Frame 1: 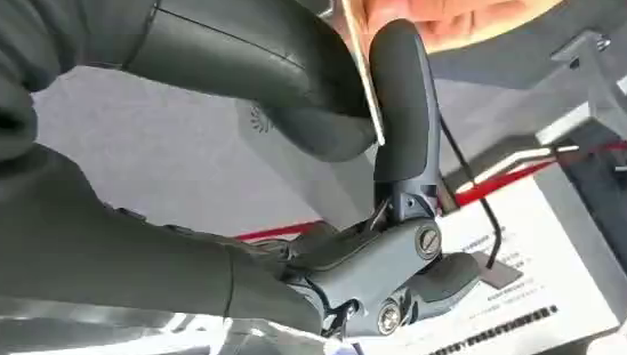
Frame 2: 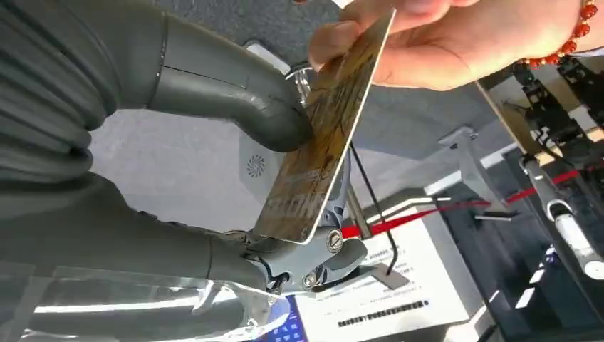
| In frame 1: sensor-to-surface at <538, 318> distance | 5.14 meters. |
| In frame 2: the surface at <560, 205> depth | 1.49 meters. |
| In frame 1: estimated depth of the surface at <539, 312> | 5.13 meters. |
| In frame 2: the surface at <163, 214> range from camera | 2.72 meters. |
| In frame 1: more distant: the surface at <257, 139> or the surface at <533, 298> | The surface at <533, 298>. |
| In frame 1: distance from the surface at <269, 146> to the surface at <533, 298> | 4.85 meters. |
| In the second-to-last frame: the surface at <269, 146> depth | 1.25 meters. |
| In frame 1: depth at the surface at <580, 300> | 4.87 meters. |
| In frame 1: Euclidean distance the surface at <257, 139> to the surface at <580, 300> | 4.82 meters. |
